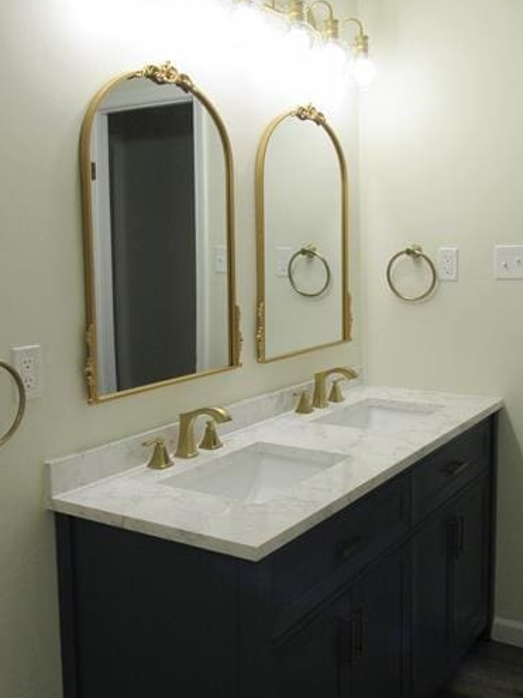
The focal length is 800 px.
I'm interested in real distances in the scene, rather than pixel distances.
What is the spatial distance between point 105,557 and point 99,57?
3.72 feet

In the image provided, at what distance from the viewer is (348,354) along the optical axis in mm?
2959

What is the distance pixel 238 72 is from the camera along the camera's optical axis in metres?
2.32

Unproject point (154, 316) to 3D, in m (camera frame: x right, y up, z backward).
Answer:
(-0.27, 0.08, -2.07)

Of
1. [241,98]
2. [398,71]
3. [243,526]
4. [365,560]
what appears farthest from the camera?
[398,71]

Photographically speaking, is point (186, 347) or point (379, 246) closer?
point (186, 347)

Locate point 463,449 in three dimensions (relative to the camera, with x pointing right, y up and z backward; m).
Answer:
(0.63, -0.31, -2.49)

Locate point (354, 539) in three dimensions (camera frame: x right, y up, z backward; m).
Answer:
(0.22, -0.44, -1.86)

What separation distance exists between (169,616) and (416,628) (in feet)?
2.79

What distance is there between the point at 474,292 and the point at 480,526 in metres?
0.80

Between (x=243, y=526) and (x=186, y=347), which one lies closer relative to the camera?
(x=243, y=526)

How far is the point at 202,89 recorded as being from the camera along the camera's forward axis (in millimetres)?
2180

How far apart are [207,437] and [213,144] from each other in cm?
82

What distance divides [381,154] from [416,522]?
140 cm

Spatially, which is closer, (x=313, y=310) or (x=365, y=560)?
(x=365, y=560)

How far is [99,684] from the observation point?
1807 millimetres

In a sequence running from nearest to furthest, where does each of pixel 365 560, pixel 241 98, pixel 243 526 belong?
pixel 243 526 < pixel 365 560 < pixel 241 98

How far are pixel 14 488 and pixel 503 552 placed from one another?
180cm

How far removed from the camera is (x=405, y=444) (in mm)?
2157

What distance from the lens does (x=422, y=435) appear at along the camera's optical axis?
2.27m

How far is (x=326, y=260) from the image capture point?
109 inches

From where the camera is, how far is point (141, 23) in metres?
1.96

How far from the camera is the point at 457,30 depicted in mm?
2694
